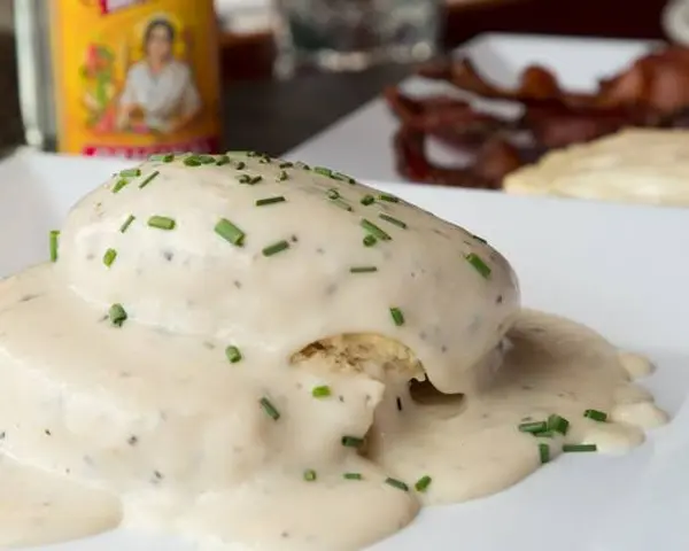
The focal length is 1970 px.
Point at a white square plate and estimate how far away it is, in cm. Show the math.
Position in the image: (496, 64)
Opposite edges: (293, 157), (651, 44)
Size in pixels = sqrt((651 - 293)**2 + (157 - 44)**2) = 375 px
Real size ~ 11.5 cm
Depth = focal length * real size / size in pixels = 1970 * 11.5 / 375 = 60.4 cm
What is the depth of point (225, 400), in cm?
33.9
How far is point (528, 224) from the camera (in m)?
0.407
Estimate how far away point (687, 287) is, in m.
0.396
